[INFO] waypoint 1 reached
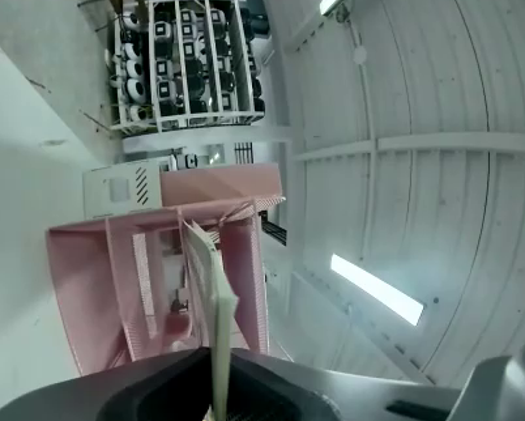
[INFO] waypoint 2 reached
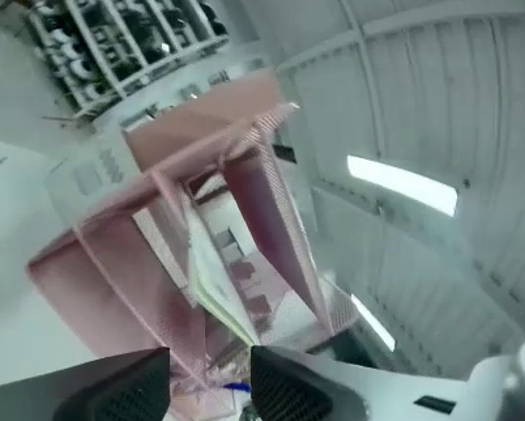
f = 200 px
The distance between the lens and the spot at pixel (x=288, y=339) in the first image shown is 3.45 m.
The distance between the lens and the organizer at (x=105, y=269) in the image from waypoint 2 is 0.12 m.
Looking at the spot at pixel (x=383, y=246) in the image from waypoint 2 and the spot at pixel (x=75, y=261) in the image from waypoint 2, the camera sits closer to the spot at pixel (x=75, y=261) in the image from waypoint 2.
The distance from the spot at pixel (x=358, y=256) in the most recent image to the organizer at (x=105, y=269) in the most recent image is 4.01 m.
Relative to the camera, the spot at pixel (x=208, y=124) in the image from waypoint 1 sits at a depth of 2.94 m.
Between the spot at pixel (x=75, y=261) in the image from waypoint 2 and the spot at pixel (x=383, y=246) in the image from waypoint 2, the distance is 3.40 m.
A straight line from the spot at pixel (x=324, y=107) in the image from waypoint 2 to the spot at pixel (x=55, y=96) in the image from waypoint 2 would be 3.34 m long.
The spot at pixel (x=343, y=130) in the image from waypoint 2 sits 2.69 m from the camera.
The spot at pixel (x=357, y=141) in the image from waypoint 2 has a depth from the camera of 2.58 m.
